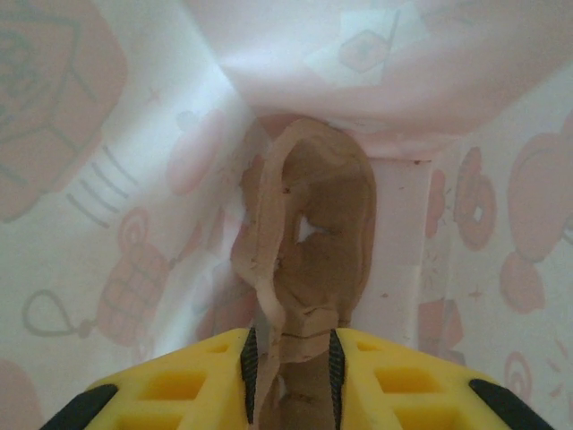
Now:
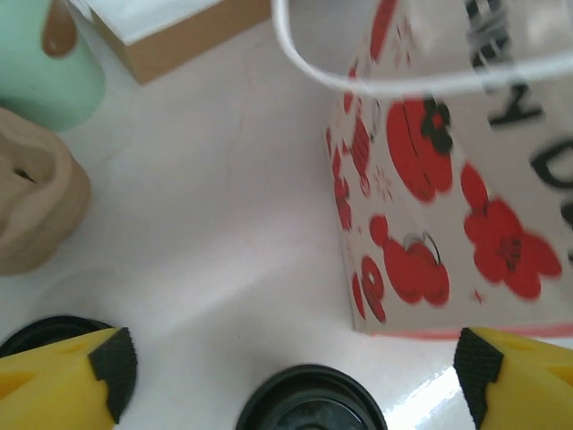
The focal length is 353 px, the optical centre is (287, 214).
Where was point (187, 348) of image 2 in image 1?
out of view
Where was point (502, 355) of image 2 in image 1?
on the gripper
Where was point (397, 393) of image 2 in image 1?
out of view
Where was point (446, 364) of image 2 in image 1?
out of view
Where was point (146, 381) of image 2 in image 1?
out of view
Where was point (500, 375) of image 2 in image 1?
on the gripper
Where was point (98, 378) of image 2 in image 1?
on the gripper
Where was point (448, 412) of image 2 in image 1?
out of view
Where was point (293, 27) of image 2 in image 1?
out of view
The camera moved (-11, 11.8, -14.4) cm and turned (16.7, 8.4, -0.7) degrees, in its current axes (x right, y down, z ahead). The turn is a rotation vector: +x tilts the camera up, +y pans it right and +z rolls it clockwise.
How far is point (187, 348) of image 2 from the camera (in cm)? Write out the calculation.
In image 1: out of view, so can't triangulate
Depth ≈ 29.8 cm
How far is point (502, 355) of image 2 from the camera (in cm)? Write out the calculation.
In image 1: it moves with the camera, so can't triangulate
Depth ≈ 7.4 cm
